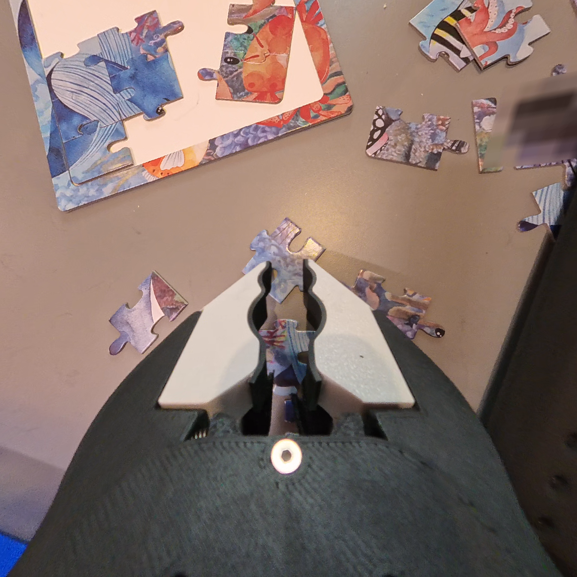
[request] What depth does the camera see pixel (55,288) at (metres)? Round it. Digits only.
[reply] 0.17
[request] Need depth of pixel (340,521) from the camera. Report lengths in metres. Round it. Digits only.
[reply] 0.04
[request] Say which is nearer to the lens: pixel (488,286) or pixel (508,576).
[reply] pixel (508,576)
